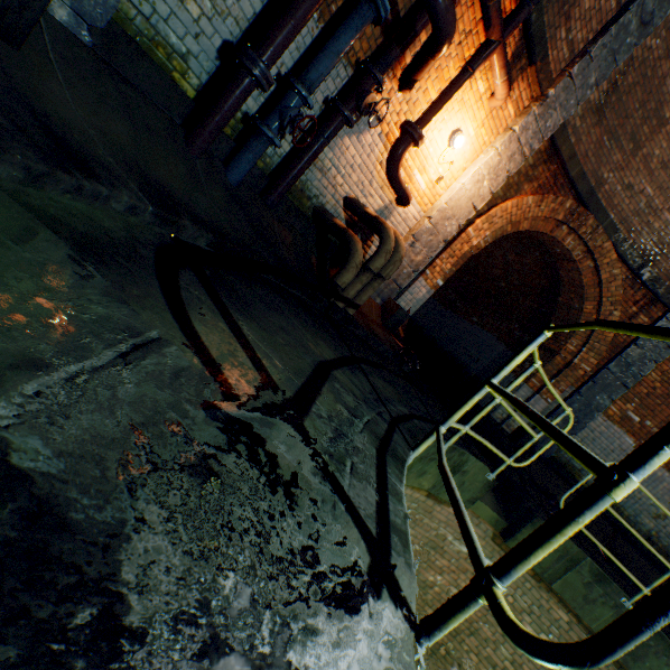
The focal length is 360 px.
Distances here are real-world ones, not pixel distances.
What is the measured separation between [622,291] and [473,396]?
7692 millimetres

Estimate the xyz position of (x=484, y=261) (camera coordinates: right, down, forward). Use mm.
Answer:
(5551, -2710, 13229)

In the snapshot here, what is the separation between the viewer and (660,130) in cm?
687

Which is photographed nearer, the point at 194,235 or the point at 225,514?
the point at 225,514

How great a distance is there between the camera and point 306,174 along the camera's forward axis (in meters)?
4.74

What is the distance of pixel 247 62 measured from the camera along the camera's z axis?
2941 millimetres

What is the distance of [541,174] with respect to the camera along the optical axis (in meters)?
6.70

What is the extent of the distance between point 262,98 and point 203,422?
377 cm

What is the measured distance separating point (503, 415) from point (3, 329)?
9.12 meters

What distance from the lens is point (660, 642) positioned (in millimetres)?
4712

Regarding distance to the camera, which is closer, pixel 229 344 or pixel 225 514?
pixel 225 514

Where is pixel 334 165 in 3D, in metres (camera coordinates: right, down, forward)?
(0.00, -2.30, 4.90)

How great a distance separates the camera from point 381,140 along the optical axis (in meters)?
5.06

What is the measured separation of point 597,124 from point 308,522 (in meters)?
8.56

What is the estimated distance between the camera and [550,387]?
4006 millimetres

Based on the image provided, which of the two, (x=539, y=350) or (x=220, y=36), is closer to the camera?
(x=220, y=36)

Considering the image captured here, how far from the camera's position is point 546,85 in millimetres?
5713

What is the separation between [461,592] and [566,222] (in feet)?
26.3

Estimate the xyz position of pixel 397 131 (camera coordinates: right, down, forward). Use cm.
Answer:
(88, -288, 510)

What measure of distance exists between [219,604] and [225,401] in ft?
1.94

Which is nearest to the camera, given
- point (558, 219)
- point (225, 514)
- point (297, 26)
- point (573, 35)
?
point (225, 514)

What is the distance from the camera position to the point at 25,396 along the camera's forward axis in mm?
795

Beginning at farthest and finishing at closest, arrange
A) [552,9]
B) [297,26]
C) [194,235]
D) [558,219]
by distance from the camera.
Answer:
[558,219] > [552,9] > [297,26] > [194,235]
